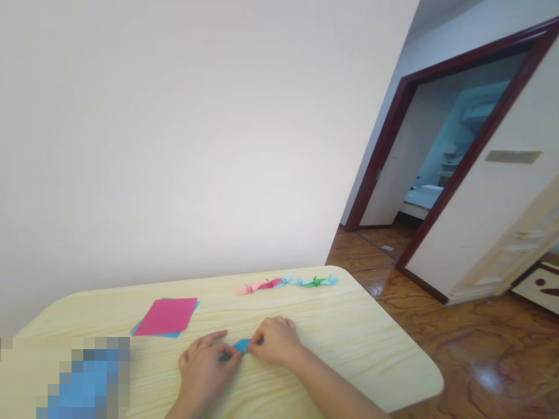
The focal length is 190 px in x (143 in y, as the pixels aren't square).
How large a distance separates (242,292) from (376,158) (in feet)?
7.110

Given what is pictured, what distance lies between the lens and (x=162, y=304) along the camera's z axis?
0.456m

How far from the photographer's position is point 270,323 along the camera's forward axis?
14.93 inches

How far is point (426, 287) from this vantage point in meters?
1.386

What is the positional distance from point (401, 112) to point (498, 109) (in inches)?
35.10

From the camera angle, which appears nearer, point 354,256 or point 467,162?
point 467,162

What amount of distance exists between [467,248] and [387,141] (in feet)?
4.867

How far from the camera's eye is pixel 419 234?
4.831 ft

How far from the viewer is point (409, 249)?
5.183ft

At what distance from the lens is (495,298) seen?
1.298 meters

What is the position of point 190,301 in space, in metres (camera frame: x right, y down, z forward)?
(-0.225, 0.311, 0.468)

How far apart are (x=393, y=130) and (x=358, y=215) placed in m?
1.263

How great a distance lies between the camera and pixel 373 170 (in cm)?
206.6

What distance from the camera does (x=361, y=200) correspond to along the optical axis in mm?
2260

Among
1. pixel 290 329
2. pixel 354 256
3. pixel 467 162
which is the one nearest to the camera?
pixel 290 329

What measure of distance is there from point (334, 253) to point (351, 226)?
778 millimetres

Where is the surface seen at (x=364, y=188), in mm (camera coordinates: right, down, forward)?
(1011, -328, 2190)

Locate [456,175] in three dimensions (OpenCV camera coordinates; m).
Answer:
(1.251, -0.320, 1.295)

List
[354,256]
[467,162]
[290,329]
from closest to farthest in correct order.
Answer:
[290,329], [467,162], [354,256]

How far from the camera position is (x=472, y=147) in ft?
4.018

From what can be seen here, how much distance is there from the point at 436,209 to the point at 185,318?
5.732 ft
